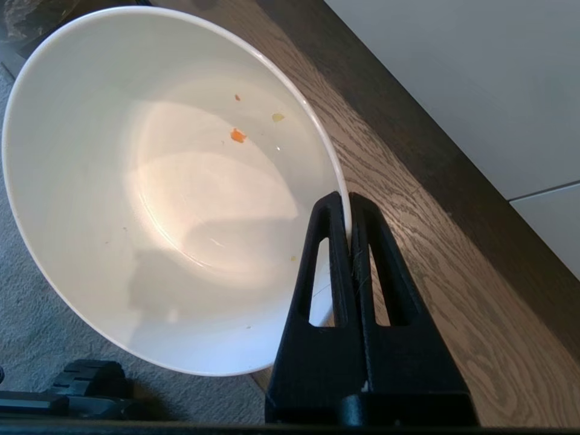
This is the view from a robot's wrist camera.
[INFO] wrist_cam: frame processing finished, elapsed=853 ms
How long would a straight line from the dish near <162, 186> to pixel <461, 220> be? 22in
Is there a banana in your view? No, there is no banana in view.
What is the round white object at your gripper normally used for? Holding food
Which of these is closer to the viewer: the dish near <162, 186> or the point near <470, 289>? the dish
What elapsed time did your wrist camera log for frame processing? 853 ms
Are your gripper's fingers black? Yes, the gripper's fingers are black.
